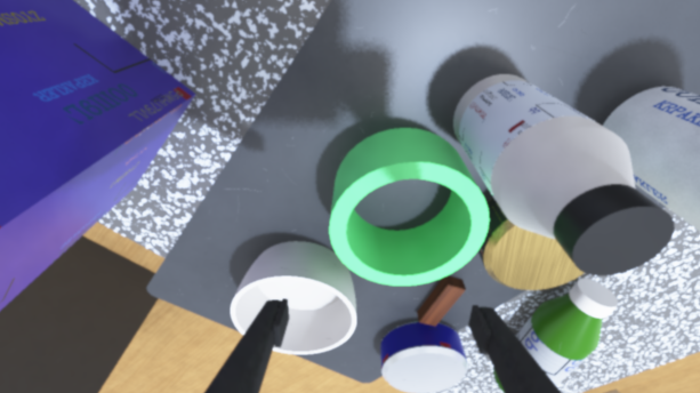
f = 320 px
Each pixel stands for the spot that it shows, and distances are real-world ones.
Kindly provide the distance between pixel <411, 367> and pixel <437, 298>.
0.079 m
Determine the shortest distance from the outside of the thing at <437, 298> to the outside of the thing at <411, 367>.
0.005 m
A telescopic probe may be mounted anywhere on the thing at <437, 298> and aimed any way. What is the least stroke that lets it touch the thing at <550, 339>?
0.075 m
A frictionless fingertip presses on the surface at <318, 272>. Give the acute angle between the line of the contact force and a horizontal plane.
3°
